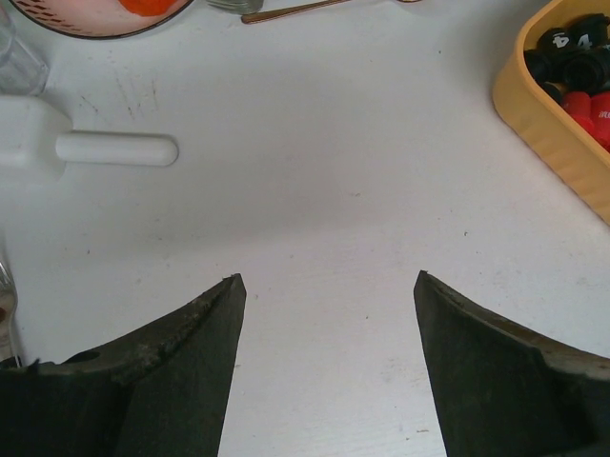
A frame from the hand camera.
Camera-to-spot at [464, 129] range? Approx. 13.9 inches.
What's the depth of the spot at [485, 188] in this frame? Approx. 13.4 inches.
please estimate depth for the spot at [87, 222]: Approx. 12.7 inches.
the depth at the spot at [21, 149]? Approx. 11.5 inches.
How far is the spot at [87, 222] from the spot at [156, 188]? Approx. 2.6 inches.
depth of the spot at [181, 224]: Approx. 12.8 inches.
